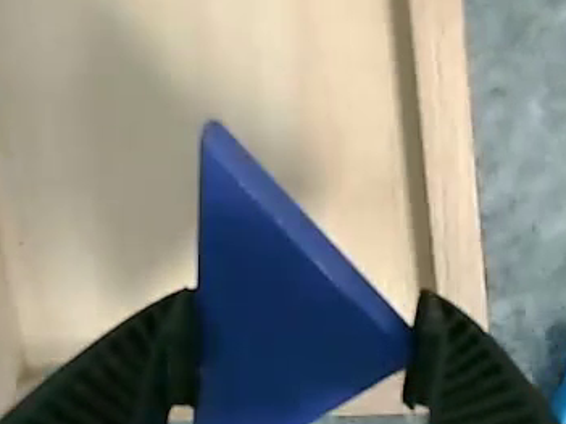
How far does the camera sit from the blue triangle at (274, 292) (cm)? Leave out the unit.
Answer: 11.5
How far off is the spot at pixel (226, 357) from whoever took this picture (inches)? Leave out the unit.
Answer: 4.8
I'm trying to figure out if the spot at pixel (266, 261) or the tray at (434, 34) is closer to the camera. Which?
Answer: spot at pixel (266, 261)
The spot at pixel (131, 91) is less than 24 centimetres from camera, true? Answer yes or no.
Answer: yes
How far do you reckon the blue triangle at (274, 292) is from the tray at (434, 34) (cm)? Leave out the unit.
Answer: 6.3
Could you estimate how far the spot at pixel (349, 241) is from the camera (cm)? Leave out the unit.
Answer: 16.3
